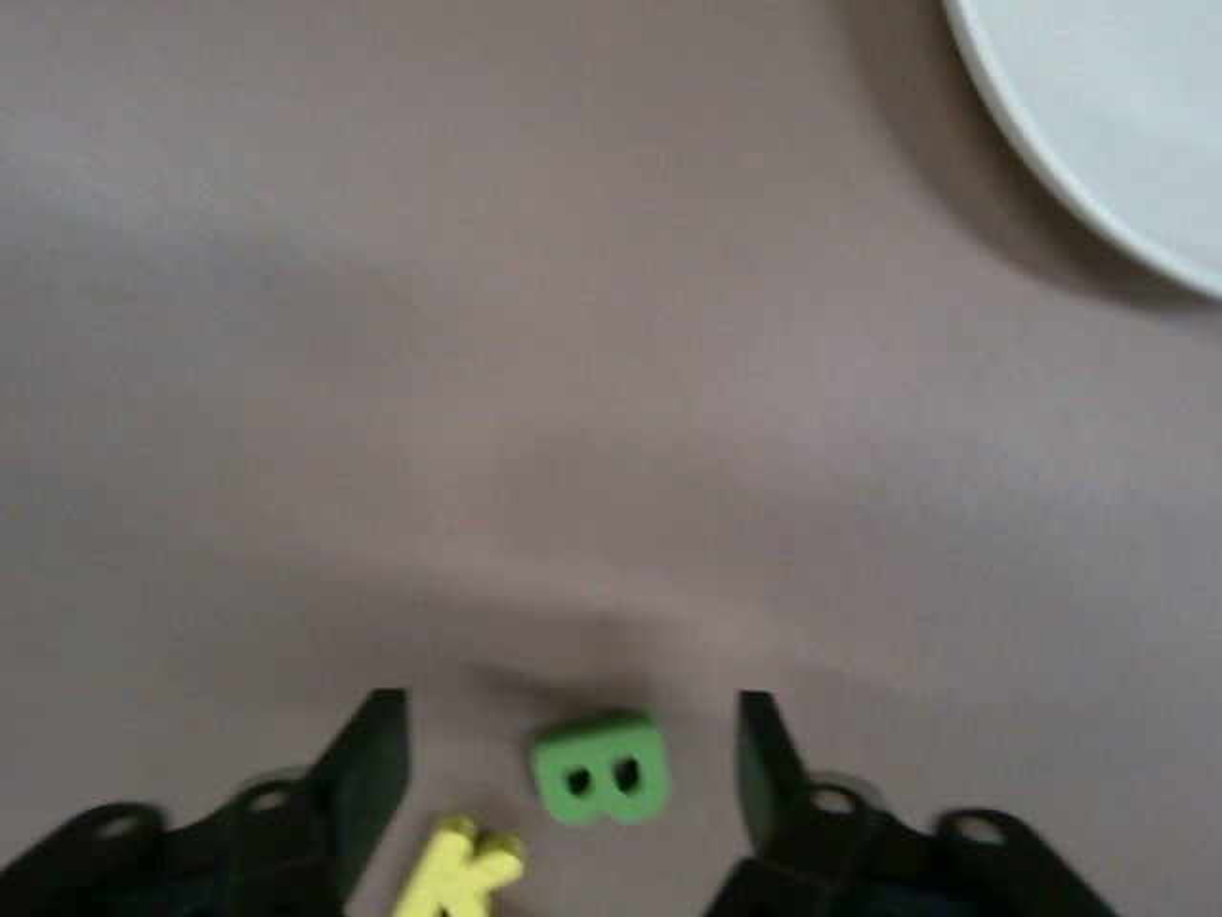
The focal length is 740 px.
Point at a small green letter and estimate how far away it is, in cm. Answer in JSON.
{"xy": [600, 765], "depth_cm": 17.7}
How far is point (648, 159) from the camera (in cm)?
16.6
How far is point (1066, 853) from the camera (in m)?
0.20
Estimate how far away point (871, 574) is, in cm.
18.4
